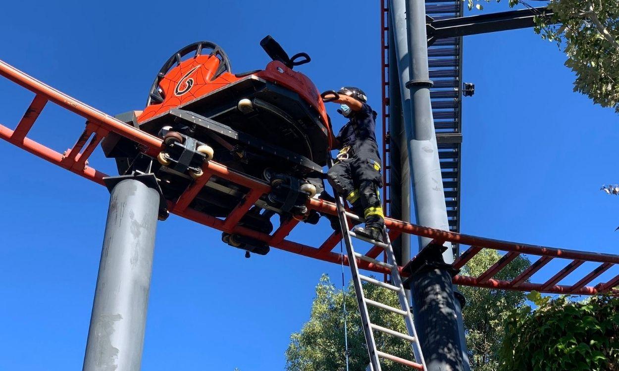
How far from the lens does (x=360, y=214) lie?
24.0 feet

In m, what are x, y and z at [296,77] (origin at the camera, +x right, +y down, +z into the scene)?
(-0.14, -1.12, 6.96)

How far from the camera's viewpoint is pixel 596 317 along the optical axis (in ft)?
16.6

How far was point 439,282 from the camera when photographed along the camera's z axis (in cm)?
705

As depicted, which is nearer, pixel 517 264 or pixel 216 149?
pixel 216 149

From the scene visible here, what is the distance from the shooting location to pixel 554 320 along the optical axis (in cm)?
502

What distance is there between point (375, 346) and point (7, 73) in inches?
157

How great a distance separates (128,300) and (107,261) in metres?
0.42

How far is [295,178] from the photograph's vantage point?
691 centimetres

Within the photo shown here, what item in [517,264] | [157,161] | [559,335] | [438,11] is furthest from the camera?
[517,264]

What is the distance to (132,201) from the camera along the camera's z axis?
5832 mm

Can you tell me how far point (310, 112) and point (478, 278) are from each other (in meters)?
3.19

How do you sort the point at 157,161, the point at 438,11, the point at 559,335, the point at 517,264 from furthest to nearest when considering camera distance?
the point at 517,264, the point at 438,11, the point at 157,161, the point at 559,335

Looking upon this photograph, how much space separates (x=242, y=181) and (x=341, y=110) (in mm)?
1603

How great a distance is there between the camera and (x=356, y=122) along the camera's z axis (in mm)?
7551

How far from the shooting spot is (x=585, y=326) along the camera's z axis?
16.1 ft

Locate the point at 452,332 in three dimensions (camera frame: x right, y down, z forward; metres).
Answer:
(1.41, 1.46, 6.62)

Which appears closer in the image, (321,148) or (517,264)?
(321,148)

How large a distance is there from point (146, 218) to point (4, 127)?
1.70m

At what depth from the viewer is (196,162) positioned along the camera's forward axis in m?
6.40

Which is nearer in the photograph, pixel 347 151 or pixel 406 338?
pixel 406 338

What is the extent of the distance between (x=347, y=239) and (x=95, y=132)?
2.63 metres

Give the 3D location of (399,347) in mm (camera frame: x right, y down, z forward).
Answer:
(2398, 4340, 17859)
